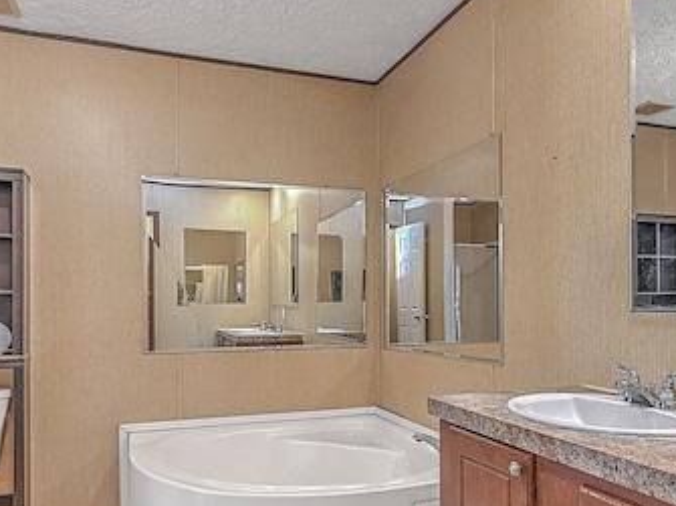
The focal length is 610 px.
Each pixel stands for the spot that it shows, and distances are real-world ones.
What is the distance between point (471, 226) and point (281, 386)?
5.02 ft

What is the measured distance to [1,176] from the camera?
10.1ft

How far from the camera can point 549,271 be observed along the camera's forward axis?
2.23 m

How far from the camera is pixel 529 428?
1.36m

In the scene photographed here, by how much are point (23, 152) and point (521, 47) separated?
2460mm

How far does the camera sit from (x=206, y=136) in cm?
358

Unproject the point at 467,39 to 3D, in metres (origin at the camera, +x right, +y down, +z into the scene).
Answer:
(0.60, -0.96, 2.86)

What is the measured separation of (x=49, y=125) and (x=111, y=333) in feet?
3.62

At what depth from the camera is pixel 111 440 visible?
325 centimetres

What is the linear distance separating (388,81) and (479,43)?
3.46ft

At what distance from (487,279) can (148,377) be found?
191cm

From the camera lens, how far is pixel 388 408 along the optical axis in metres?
3.57

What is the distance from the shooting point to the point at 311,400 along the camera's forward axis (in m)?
3.63

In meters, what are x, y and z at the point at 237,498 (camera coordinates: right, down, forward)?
(-0.37, 0.92, 2.25)

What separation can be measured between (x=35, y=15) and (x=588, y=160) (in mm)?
2632

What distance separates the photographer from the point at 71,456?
319 centimetres

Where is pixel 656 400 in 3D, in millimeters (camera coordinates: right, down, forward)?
(846, 391, 1542)

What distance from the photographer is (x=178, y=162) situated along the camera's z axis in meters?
3.52
